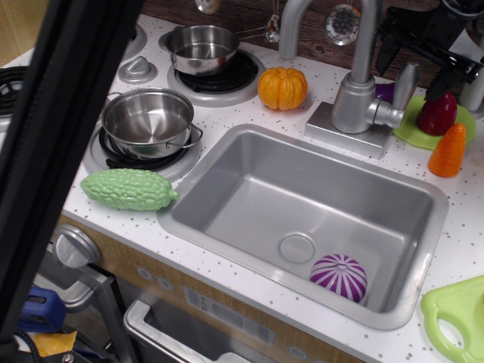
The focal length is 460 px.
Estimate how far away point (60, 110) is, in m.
0.15
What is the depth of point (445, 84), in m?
0.44
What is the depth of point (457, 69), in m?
0.42
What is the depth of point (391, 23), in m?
0.44
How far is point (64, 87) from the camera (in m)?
0.15
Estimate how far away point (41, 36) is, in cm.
15.4
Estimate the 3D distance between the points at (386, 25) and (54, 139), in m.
0.37
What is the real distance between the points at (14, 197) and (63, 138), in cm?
2.7
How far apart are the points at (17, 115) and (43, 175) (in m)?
0.02
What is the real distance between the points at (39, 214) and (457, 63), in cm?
39.5
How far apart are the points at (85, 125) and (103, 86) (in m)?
0.02
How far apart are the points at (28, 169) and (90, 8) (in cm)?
5.8
